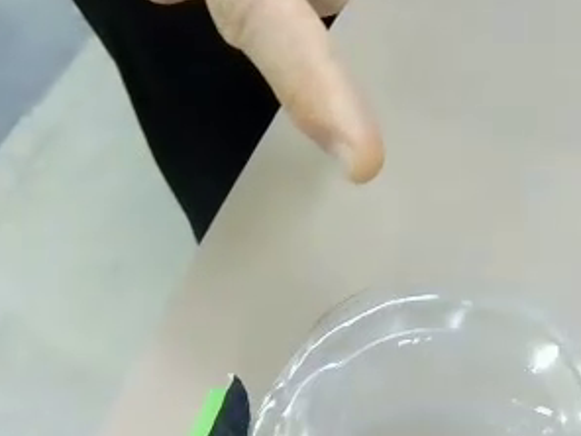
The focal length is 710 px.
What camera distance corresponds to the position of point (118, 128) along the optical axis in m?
1.602

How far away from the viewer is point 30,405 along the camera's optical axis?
123.4cm

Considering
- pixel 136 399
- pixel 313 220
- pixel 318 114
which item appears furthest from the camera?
pixel 313 220

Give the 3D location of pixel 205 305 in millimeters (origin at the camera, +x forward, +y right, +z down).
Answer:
(248, -30, 30)

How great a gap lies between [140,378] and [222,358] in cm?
3.0

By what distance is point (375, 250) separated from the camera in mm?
251

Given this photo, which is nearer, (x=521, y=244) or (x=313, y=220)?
(x=521, y=244)

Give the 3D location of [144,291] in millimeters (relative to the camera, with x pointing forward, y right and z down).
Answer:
(1338, -281, 139)

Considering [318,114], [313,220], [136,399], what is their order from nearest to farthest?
[318,114] → [136,399] → [313,220]

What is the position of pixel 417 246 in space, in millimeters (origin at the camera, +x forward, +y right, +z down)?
(248, 44, 10)

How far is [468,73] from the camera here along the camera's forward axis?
293mm

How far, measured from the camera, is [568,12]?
0.309 meters

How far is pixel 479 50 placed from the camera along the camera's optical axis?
0.990 feet

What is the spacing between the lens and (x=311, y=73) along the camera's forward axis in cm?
18.2

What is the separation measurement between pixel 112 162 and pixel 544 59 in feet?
4.441

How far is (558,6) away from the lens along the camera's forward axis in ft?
1.024

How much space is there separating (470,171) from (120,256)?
47.50 inches

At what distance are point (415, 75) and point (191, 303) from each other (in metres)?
0.135

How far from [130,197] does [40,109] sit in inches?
17.07

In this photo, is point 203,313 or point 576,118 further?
point 576,118

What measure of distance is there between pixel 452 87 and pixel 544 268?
94 mm

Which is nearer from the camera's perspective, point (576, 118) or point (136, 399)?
point (136, 399)

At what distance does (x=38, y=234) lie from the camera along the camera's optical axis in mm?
1463
